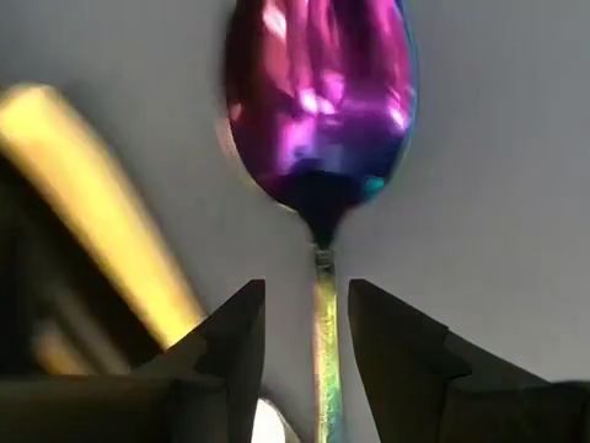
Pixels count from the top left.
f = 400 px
If the pale yellow knife at (82, 211) tows the iridescent purple-headed spoon at (321, 105) behind it, which way is the pair heading in the image, right or left? Left
With a dark bar growing down from the image's top, would the pale yellow knife at (82, 211) stay uncovered longer than the thin greenish handle at (326, 326)? No
Could a small leftward step, from the camera's view, help line the gripper up with the pale yellow knife at (82, 211)? Yes
